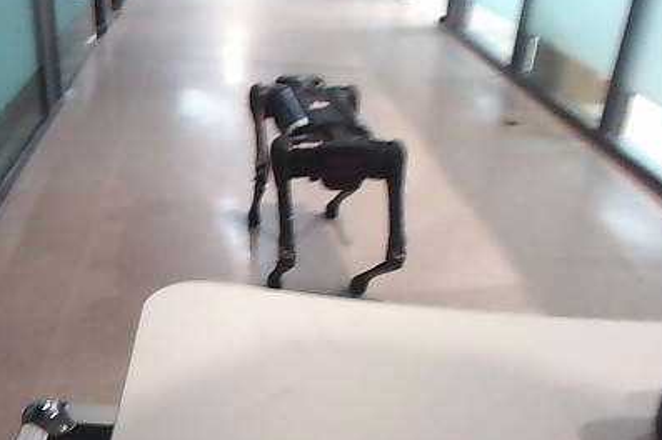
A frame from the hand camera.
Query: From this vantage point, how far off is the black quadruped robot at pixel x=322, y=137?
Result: about 69.2 in
